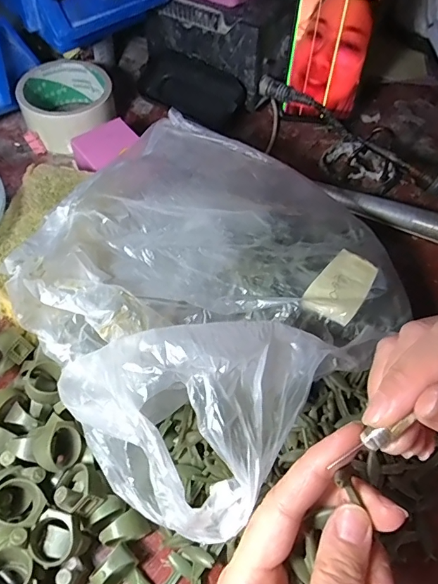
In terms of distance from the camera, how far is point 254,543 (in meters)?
0.180

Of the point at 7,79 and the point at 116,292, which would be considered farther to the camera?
the point at 7,79

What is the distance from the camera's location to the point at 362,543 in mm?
178

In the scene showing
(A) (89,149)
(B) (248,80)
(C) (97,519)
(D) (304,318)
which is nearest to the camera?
(C) (97,519)

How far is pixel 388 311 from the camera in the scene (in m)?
0.290

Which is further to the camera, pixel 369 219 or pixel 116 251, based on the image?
pixel 369 219

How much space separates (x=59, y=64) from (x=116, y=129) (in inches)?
4.18

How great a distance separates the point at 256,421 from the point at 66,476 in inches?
4.73

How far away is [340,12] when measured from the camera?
0.405 metres

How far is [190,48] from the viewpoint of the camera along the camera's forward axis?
1.468ft

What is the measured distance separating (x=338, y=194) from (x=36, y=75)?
12.25 inches

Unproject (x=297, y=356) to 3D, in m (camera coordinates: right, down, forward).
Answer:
(0.042, 0.035, 0.233)

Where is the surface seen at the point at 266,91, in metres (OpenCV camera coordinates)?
(0.047, -0.198, 0.445)

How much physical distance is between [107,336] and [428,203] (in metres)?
0.334

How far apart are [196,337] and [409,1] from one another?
0.497 metres

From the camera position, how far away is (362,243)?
1.064ft

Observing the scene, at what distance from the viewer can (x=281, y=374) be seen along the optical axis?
22.9cm

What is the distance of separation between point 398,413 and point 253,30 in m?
0.355

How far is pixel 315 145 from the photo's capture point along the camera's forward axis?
0.453 metres

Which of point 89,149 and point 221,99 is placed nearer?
point 89,149

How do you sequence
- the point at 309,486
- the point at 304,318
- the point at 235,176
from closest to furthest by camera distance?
the point at 309,486 → the point at 304,318 → the point at 235,176

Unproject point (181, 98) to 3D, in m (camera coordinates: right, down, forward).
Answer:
(-0.040, -0.203, 0.469)

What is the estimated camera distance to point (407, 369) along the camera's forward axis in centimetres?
17.2
